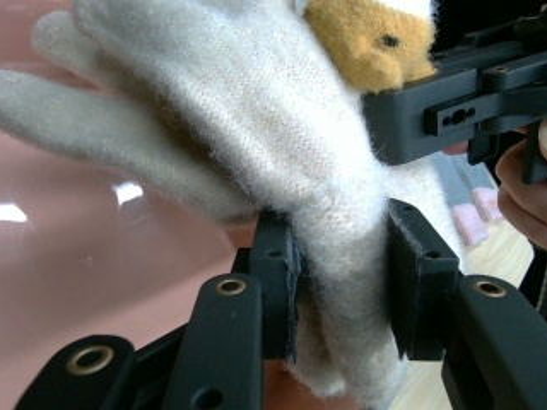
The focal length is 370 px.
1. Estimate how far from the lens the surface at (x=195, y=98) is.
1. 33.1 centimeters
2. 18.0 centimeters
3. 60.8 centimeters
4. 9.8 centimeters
4
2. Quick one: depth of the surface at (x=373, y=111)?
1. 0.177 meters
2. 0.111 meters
2
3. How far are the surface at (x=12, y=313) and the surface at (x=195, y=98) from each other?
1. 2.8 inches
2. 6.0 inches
2
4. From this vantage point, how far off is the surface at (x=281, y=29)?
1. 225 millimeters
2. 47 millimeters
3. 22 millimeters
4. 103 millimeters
4
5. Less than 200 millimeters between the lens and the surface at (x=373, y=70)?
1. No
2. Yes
2
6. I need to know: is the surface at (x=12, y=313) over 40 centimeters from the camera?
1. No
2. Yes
1
